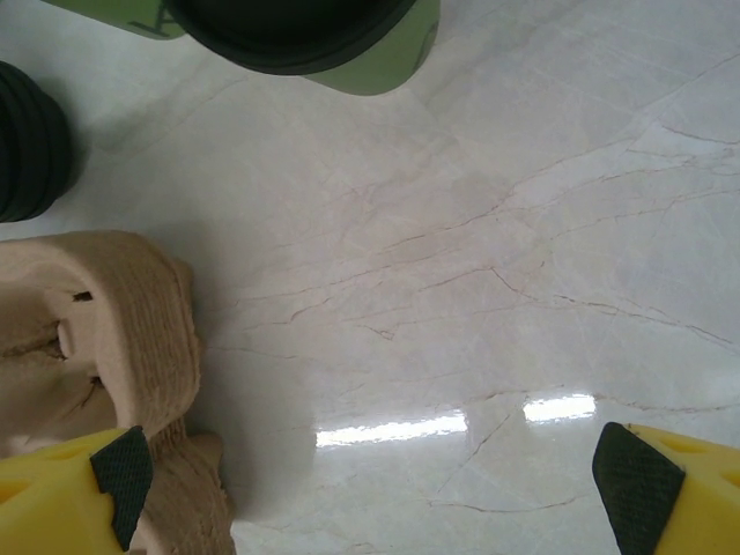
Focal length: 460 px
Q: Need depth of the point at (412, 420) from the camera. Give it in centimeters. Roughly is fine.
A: 25
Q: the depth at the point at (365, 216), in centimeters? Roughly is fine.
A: 24
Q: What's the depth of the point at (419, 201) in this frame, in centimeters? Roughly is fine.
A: 23
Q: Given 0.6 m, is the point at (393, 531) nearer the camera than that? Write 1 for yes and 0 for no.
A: 1
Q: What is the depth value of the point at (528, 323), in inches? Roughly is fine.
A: 9
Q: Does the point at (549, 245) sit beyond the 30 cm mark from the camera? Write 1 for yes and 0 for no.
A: 0
